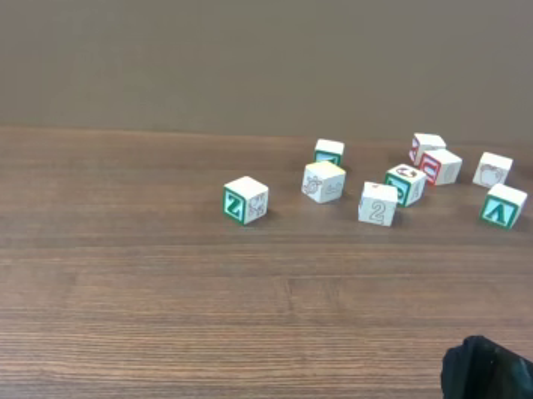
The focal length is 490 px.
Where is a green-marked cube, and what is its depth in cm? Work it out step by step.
Position in the image: (506, 199)
Edges: (496, 225), (510, 187)
Size in the image = √((510 - 496)² + (225 - 187)²) = 40 px
Real size ≈ 3.9 cm
Depth = focal length × real size / size in the image = 490 × 3.9 / 40 = 47.8 cm
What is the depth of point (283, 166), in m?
0.56
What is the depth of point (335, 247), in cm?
42.7
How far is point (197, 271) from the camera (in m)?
0.39
